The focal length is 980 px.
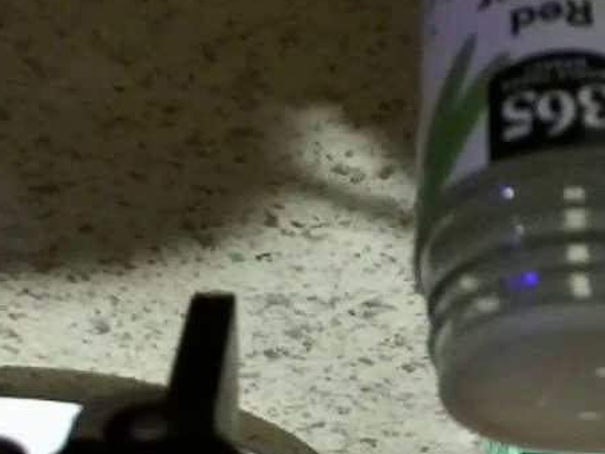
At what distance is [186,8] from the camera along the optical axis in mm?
223

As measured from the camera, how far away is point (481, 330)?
5.07 inches

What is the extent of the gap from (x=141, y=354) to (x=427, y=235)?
24.5 centimetres

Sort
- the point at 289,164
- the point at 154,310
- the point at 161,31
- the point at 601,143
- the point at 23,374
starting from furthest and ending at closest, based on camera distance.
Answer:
the point at 23,374, the point at 154,310, the point at 289,164, the point at 161,31, the point at 601,143

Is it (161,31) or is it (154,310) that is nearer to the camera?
(161,31)

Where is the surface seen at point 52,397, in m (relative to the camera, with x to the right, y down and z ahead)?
(-0.104, 0.071, 0.411)

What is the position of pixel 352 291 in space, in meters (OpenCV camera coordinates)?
(0.016, 0.021, 0.318)

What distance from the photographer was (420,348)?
347mm

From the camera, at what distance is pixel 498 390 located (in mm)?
135

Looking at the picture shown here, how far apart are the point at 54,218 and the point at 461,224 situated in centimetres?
19.0

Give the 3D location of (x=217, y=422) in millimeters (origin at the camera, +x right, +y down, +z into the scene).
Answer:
(-11, 25, 125)

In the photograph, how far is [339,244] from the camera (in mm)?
297

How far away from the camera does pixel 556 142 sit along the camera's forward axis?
0.132 m

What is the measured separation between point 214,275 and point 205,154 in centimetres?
6.2

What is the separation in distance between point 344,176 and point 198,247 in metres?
0.060

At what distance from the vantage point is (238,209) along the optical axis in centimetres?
28.7

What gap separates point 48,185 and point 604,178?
193 millimetres

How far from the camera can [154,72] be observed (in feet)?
0.794

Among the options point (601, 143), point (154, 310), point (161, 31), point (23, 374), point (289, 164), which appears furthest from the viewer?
point (23, 374)

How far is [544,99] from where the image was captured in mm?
136

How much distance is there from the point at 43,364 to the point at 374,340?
13.3cm

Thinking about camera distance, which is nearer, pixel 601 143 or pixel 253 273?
pixel 601 143

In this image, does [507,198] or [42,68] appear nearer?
[507,198]
